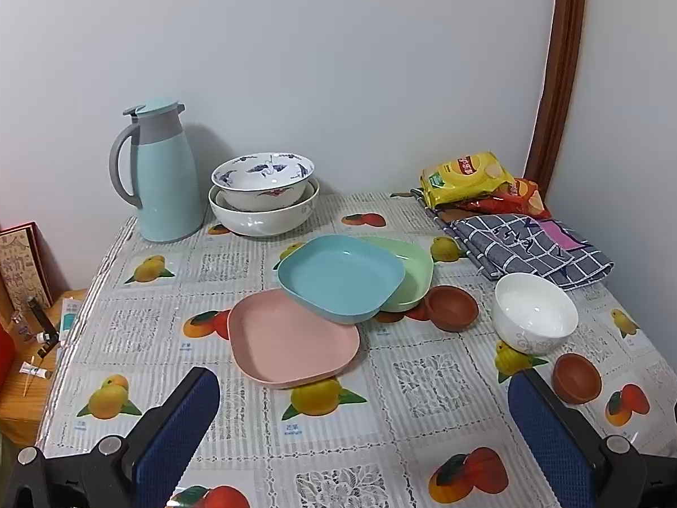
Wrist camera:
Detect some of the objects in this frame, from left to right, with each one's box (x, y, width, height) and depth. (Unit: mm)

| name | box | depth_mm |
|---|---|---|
| light blue thermos jug | [109, 99, 95, 144] | 498 |
| white bowl | [209, 178, 111, 59] | 525 |
| white bowl | [212, 153, 102, 59] | 632 |
| pink plate | [228, 289, 132, 100] | 393 |
| blue plate | [277, 235, 128, 89] | 441 |
| green plate | [361, 237, 73, 76] | 530 |
| yellow chip bag | [420, 151, 94, 57] | 646 |
| small brown bowl | [424, 286, 55, 46] | 450 |
| checkered cloth | [451, 214, 162, 76] | 563 |
| red snack bag | [456, 178, 95, 41] | 657 |
| white bowl | [492, 273, 87, 82] | 446 |
| small brown bowl | [552, 353, 50, 51] | 364 |

